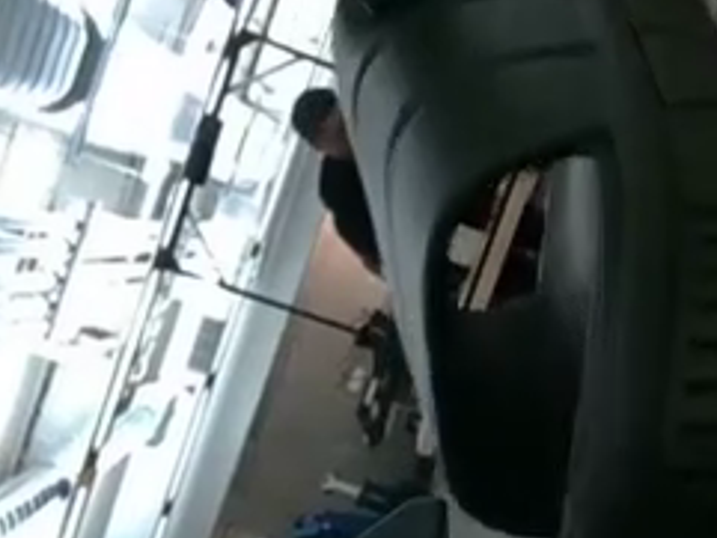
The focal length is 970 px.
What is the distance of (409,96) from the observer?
0.552 ft

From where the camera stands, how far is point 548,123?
141 mm

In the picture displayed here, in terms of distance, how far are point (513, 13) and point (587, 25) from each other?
0.066 ft

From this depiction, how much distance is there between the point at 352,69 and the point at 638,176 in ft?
0.300

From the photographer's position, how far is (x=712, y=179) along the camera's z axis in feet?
0.361

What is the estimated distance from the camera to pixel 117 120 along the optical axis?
4.653 meters

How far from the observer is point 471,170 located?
5.69 inches

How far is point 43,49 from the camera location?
4161mm

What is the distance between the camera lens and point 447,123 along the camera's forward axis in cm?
15.6

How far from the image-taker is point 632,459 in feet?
0.341

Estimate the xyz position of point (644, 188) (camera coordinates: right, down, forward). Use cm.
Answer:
(3.4, -1.0, 11.2)

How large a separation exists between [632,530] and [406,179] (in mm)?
74

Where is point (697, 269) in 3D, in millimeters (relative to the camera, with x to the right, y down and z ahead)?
(39, 0, 106)

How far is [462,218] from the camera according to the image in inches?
5.80

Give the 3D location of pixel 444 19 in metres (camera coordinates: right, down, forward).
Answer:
(0.016, -0.044, 0.178)

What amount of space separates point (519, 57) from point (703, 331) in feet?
0.223
